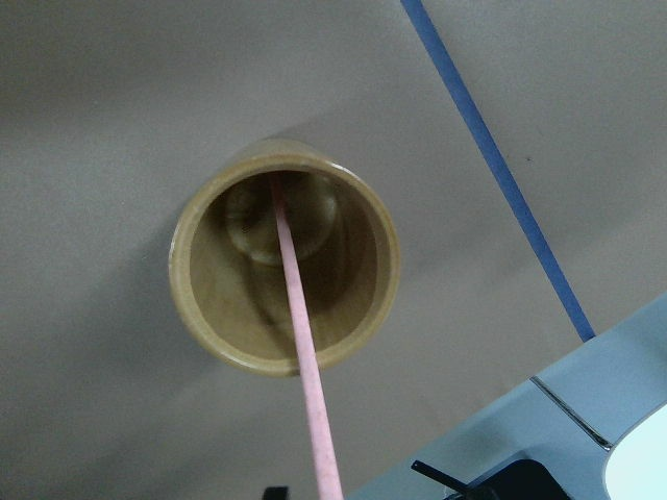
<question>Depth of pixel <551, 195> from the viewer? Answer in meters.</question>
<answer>approximately 0.311m</answer>
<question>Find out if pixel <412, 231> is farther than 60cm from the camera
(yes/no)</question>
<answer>no</answer>
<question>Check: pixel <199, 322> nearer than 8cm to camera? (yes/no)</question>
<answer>no</answer>
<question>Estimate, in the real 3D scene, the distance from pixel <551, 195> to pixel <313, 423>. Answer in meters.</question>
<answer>approximately 0.240m</answer>
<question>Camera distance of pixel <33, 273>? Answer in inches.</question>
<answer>approximately 11.2in</answer>
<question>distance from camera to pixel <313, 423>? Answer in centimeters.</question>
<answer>approximately 14.2cm</answer>
